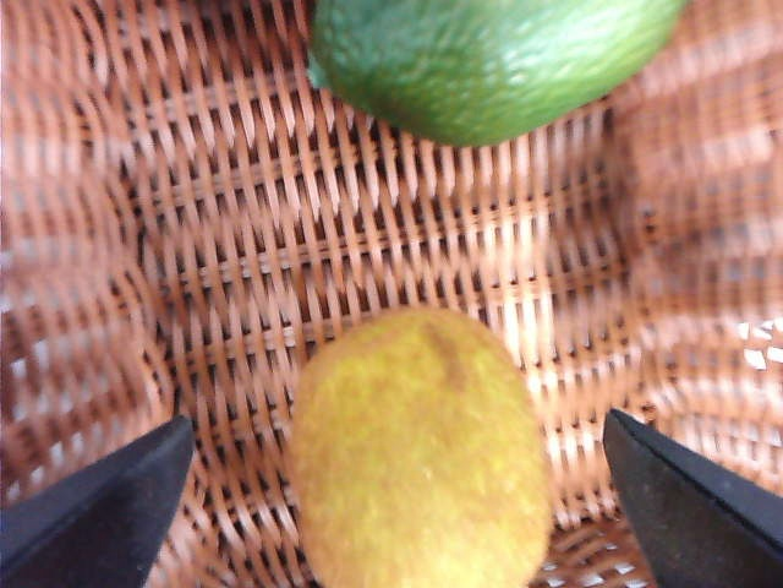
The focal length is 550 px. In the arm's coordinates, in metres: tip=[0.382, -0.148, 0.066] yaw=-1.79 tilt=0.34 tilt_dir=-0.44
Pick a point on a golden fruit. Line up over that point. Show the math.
Golden fruit: pixel (422, 455)
Where the gripper would land: (405, 428)
Error right in the image ~ 0.002 m
Error up in the image ~ -0.001 m
Image right, in the arm's axes = (cos(yaw), sin(yaw)) = (cos(-1.79), sin(-1.79)) = (-0.217, -0.976)
Image up, in the arm's axes = (-sin(yaw), cos(yaw)) = (0.976, -0.217)
Move = error right * image right + error up * image up = 0.002 * (-0.217, -0.976) + (-0.001) * (0.976, -0.217) = (-0.001, -0.002) m
New position = tip + move = (0.382, -0.148) + (-0.001, -0.002) = (0.381, -0.150) m
Length of the move = sqrt((-0.001)**2 + (-0.002)**2) = 0.002 m
Lined up already (within 0.02 m)? 0.002 < 0.02, so yes
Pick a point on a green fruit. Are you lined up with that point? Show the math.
Green fruit: pixel (489, 63)
Where the gripper would land: (405, 428)
Error right in the image ~ 0.015 m
Error up in the image ~ 0.073 m
Image right, in the arm's axes = (cos(yaw), sin(yaw)) = (cos(-1.79), sin(-1.79)) = (-0.217, -0.976)
Image up, in the arm's axes = (-sin(yaw), cos(yaw)) = (0.976, -0.217)
Move = error right * image right + error up * image up = 0.015 * (-0.217, -0.976) + 0.073 * (0.976, -0.217) = (0.068, -0.030) m
New position = tip + move = (0.382, -0.148) + (0.068, -0.030) = (0.450, -0.178) m
Length of the move = sqrt(0.068**2 + (-0.030)**2) = 0.074 m
Lined up (within 0.02 m)? 0.074 >= 0.02, so no
